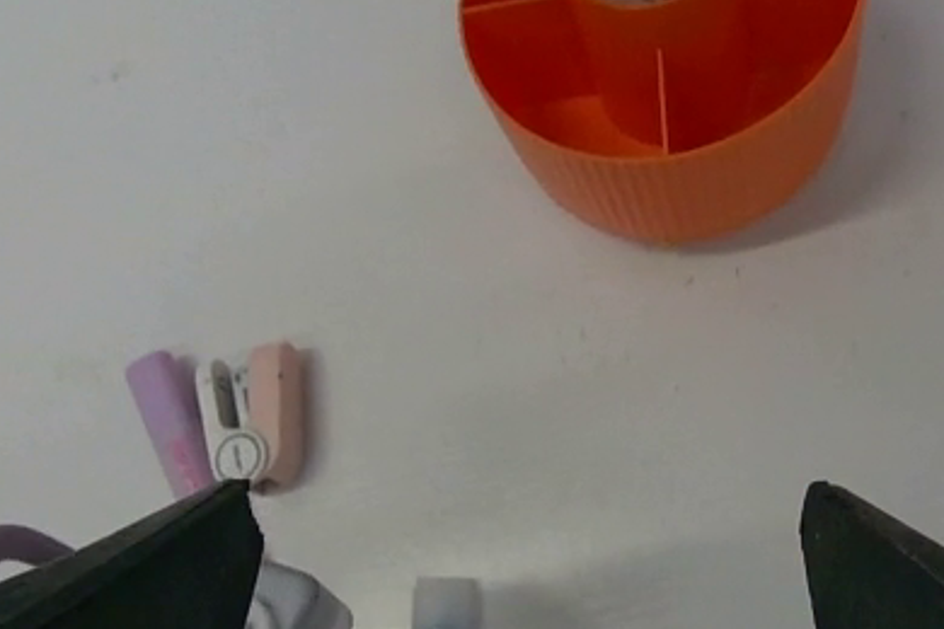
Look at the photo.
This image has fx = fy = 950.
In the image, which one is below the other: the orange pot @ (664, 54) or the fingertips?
the fingertips
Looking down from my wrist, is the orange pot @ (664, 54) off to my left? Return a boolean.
false
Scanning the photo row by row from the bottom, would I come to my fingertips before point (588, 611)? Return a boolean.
false
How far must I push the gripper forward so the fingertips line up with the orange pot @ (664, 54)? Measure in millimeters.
roughly 221mm
